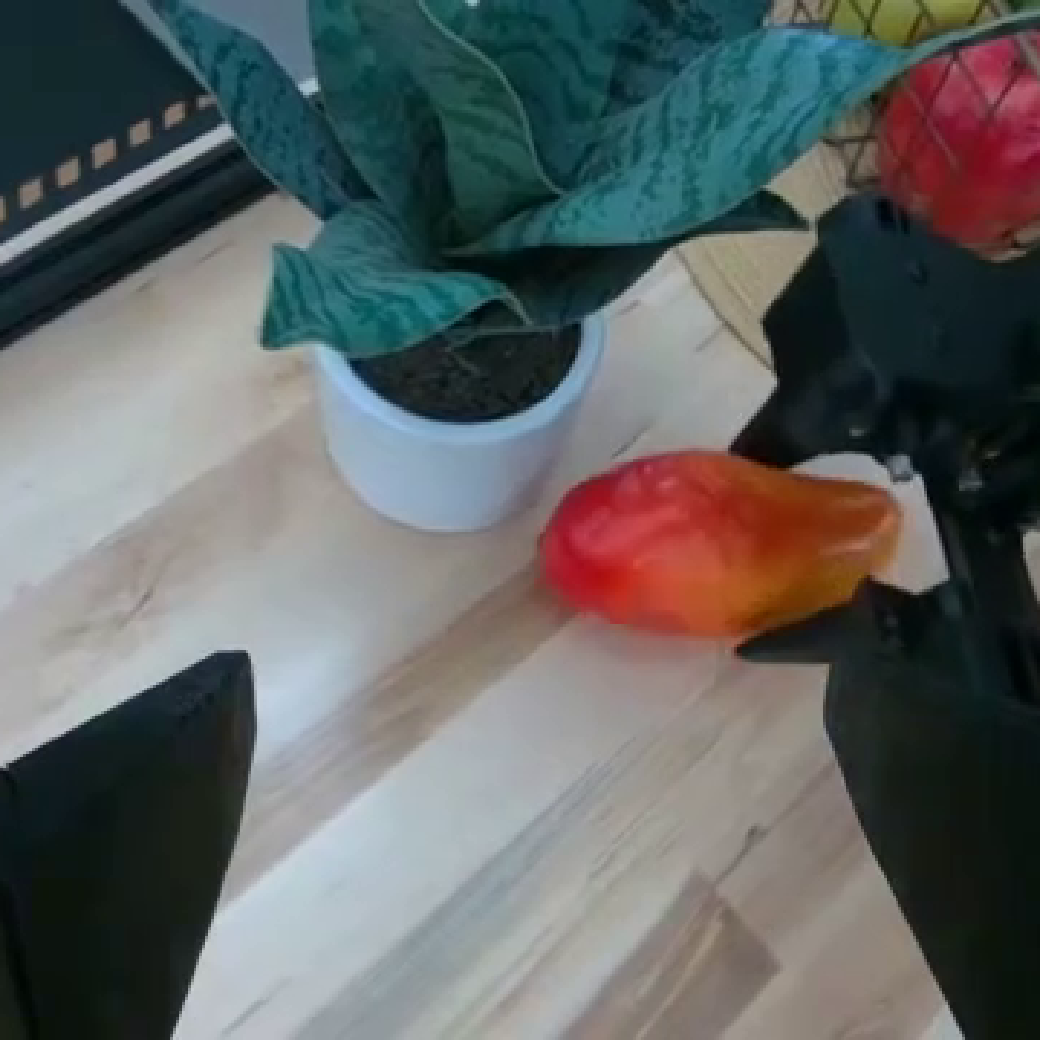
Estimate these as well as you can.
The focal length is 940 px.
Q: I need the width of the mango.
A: roughly 62 millimetres
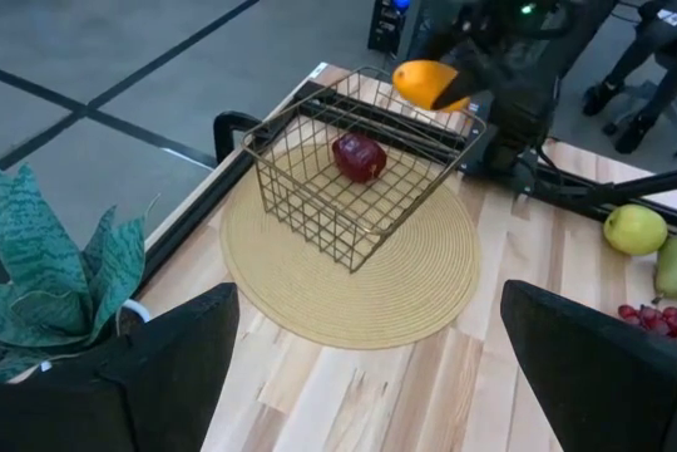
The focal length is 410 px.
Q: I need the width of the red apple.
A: roughly 85 millimetres
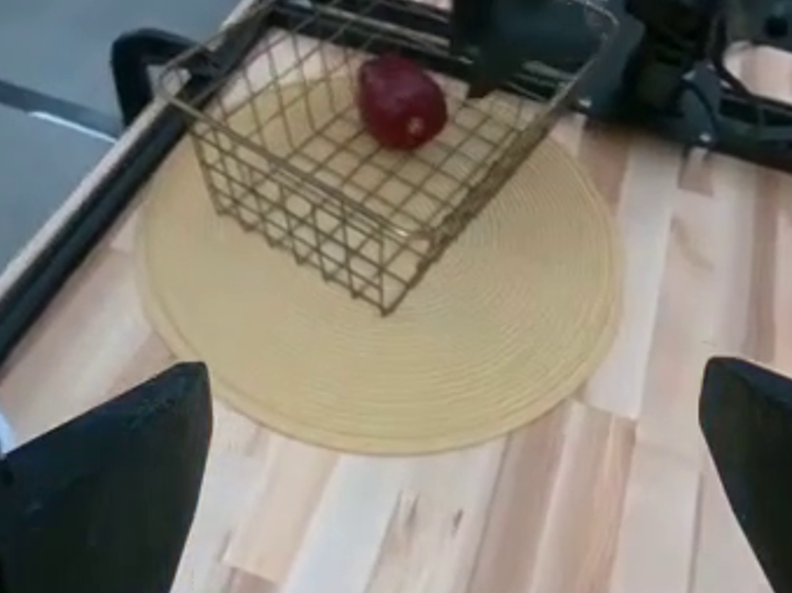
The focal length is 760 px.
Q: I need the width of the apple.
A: roughly 73 millimetres
